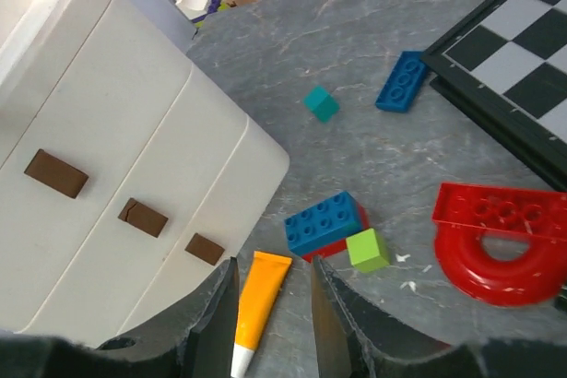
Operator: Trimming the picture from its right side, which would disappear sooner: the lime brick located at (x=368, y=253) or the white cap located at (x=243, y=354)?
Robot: the lime brick
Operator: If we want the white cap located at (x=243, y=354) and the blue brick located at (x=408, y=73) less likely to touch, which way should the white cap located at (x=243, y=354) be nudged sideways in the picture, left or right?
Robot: left
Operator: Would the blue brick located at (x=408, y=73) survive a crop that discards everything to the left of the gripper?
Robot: yes
